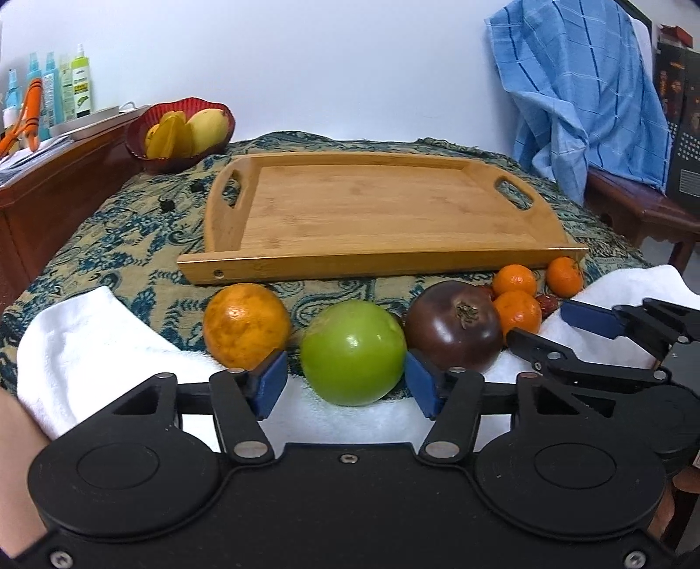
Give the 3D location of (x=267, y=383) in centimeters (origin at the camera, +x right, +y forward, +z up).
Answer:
(-2.9, 11.1, -3.8)

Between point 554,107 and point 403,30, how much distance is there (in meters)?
0.408

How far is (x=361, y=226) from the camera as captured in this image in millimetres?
307

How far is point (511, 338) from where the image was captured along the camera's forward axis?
0.641ft

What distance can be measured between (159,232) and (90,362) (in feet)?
0.592

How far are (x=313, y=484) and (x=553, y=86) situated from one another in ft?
3.063

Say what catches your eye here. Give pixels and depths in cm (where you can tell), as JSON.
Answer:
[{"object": "green apple", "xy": [352, 352], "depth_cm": 13.7}, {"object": "blue cloth", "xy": [586, 101], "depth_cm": 60.9}, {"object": "dark purple tomato", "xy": [455, 331], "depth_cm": 18.0}, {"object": "patterned tablecloth", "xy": [123, 232], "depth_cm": 31.3}, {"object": "empty bamboo tray", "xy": [376, 219], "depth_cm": 31.9}, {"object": "wooden cabinet", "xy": [53, 188]}]

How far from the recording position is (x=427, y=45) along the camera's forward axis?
658mm

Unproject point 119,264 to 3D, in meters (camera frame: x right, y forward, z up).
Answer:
(-0.223, 0.262, 0.012)

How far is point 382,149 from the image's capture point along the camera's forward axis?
595mm

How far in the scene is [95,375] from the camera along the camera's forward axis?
0.512 feet

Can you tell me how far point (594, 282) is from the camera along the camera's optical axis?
0.258 meters

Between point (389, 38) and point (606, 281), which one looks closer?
point (606, 281)

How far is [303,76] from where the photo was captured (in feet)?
2.213

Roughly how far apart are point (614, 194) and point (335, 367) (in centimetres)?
78.2

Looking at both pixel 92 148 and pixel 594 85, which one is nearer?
pixel 92 148

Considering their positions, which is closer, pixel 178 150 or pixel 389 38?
pixel 178 150

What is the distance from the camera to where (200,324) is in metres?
0.214
